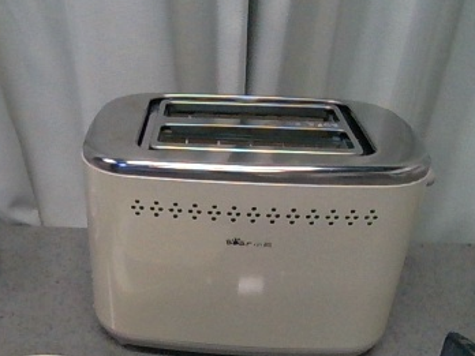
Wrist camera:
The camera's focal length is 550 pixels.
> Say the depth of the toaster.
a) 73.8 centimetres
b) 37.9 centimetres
b
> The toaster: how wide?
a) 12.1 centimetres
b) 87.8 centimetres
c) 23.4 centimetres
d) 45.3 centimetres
c
